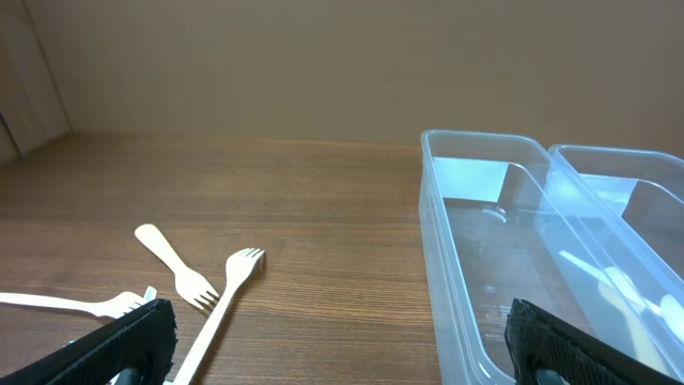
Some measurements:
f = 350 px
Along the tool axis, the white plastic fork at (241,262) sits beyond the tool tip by 7.8 in.
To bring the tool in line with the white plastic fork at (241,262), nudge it left.
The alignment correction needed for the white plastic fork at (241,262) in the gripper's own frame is 3.9 in to the left and 5.3 in down.
